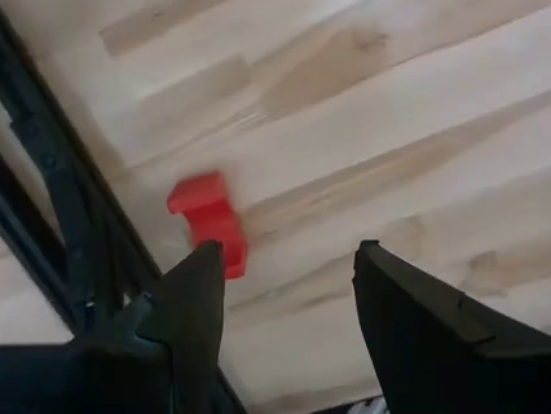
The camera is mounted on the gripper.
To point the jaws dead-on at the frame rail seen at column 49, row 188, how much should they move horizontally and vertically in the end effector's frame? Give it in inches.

left 5.0 inches; down 1.1 inches

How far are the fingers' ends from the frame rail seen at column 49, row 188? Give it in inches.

about 7.1 inches

